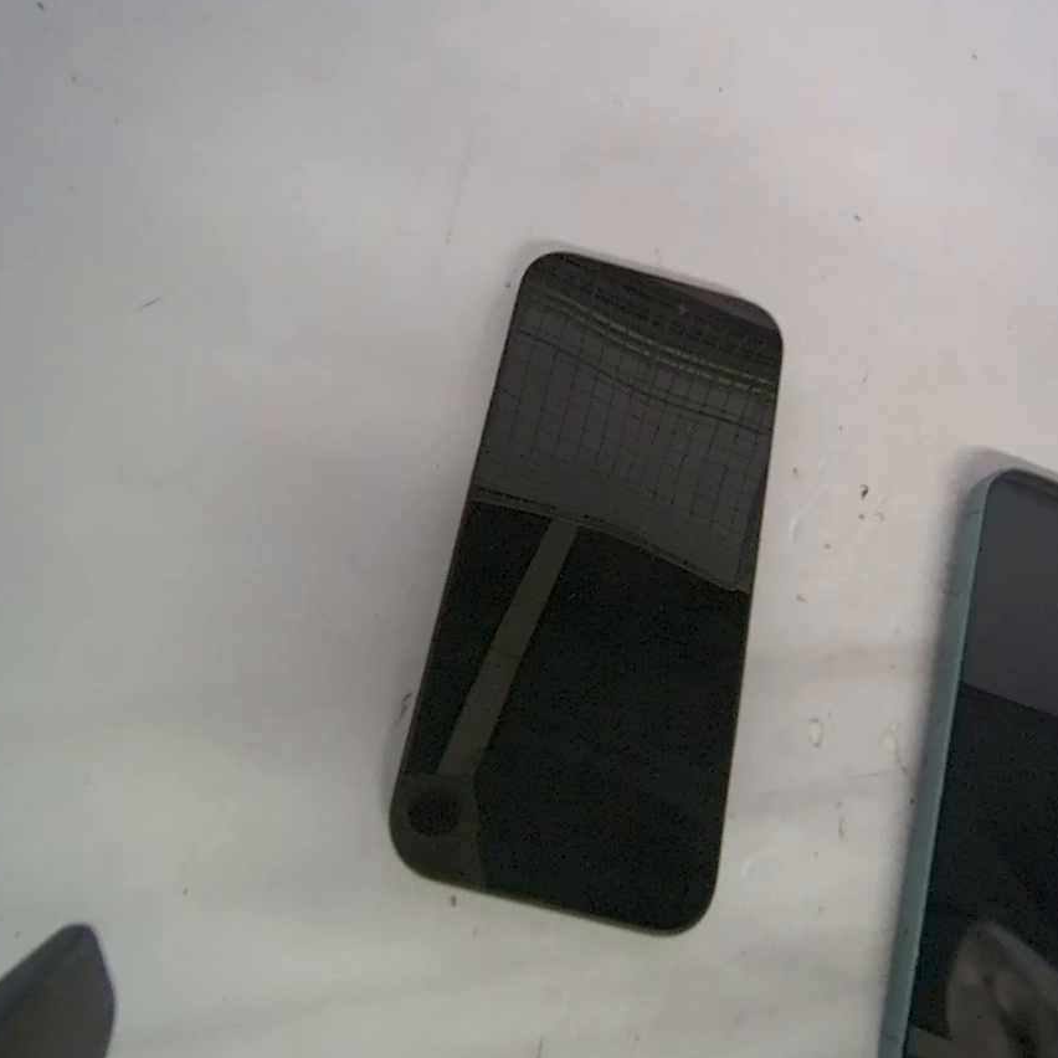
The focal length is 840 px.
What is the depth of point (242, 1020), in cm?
16.7
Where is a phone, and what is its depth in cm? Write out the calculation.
Pixel: (580, 687)
Opposite edges: (539, 903), (681, 283)
Apparent size = √((681 − 539)² + (903 − 283)²) = 636 px
True size ≈ 14.8 cm
Distance = focal length × true size ÷ apparent size = 840 × 14.8 ÷ 636 = 19.5 cm
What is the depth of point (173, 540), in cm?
19.6
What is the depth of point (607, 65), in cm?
25.9
